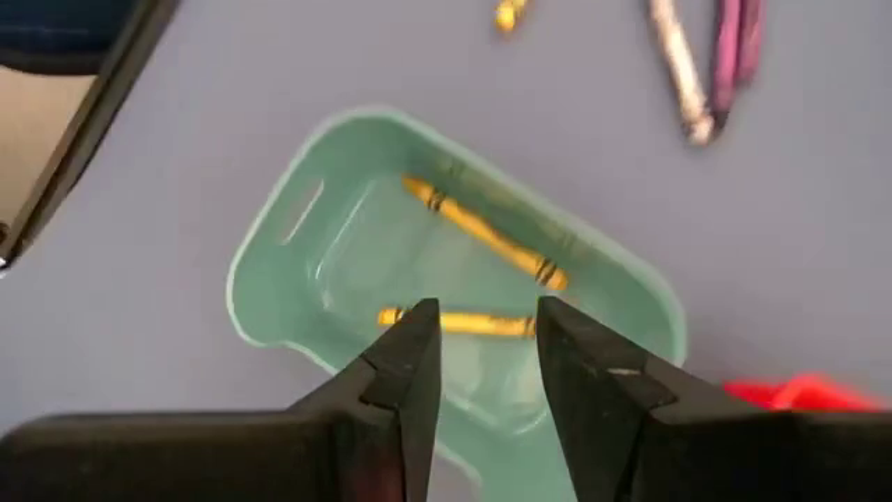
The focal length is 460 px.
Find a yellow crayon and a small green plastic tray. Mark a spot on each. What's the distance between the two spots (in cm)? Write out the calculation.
Yellow crayon: at (531, 262), depth ≈ 21.0 cm
Small green plastic tray: at (349, 251), depth ≈ 22.7 cm
Gap across the image ≈ 8.8 cm
Depth gap = 22.7 - 21.0 = 1.7 cm
Distance = √(gap across the image² + depth gap²) = √(8.8² + 1.7²) = 9.0 cm
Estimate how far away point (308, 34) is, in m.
0.234
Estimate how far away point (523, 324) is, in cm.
21.0
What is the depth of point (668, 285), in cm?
21.0
